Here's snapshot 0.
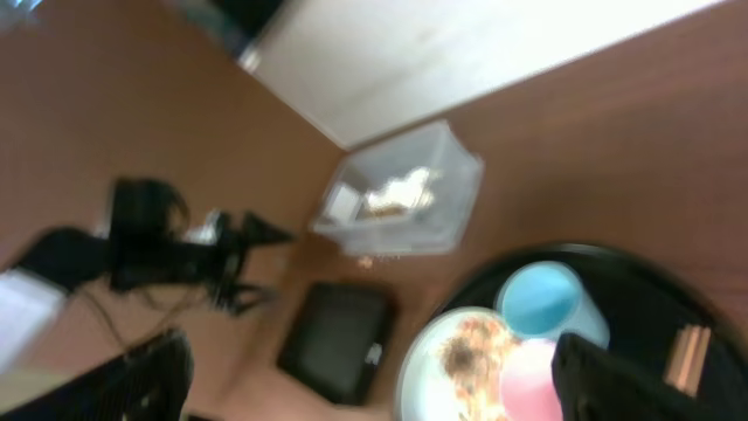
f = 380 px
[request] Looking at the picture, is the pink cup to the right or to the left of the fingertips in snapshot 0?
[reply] Right
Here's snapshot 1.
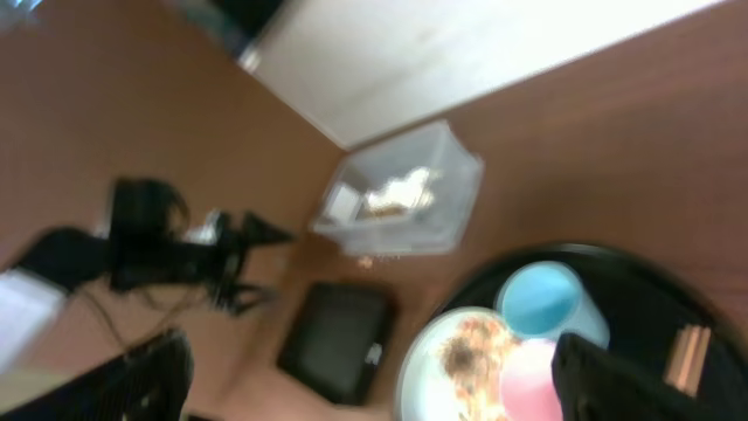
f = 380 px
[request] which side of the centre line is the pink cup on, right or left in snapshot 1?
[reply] Right
